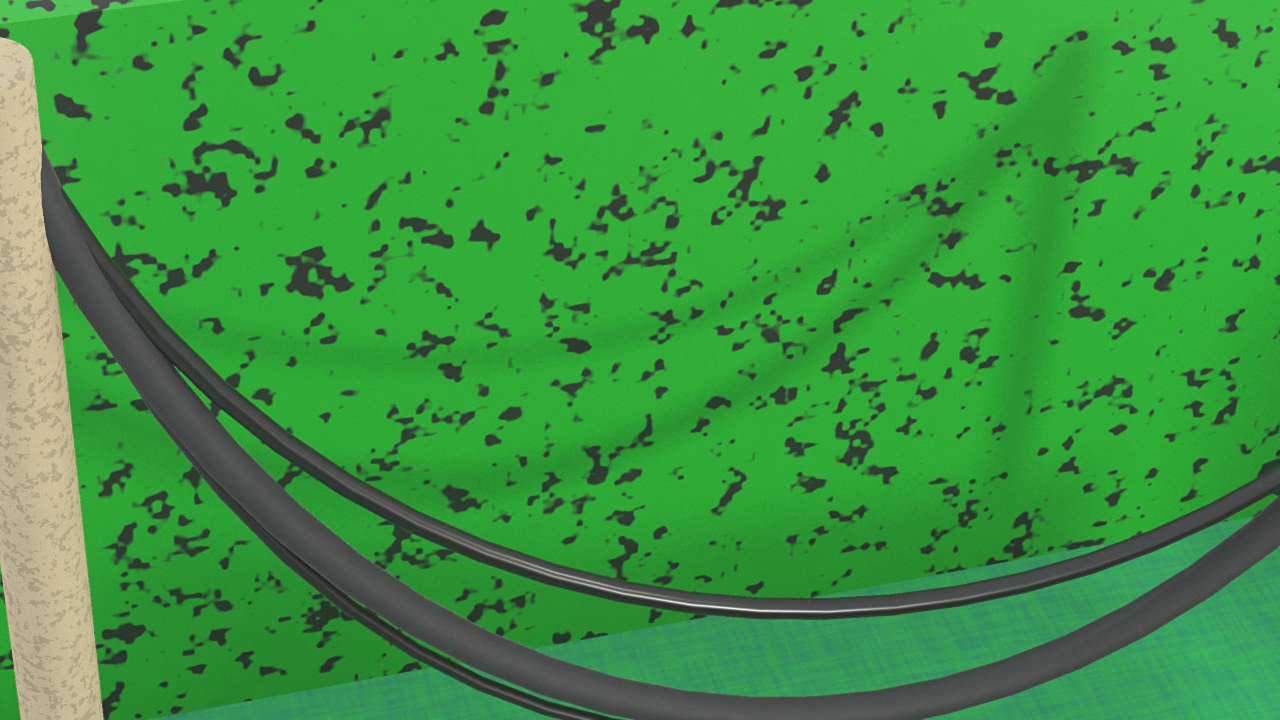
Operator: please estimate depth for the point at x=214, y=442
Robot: about 86.0 centimetres
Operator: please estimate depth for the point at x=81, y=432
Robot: about 107.9 centimetres
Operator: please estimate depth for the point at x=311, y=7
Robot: about 99.0 centimetres
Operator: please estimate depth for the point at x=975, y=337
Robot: about 117.2 centimetres
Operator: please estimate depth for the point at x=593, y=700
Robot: about 96.1 centimetres
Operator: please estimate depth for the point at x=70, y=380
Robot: about 106.2 centimetres
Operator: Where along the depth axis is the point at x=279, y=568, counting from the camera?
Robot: about 114.8 centimetres
